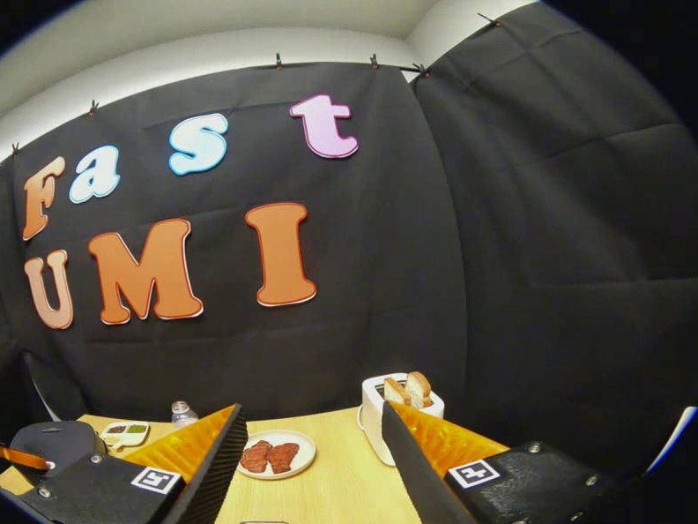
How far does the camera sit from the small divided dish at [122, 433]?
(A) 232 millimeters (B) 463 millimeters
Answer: B
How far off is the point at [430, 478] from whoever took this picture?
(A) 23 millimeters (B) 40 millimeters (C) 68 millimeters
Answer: C
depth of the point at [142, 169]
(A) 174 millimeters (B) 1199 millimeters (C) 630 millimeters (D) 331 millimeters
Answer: C
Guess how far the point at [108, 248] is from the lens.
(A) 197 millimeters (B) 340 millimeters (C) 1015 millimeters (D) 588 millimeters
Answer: D
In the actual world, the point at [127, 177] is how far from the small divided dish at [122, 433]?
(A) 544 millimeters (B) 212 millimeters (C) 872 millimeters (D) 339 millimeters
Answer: C
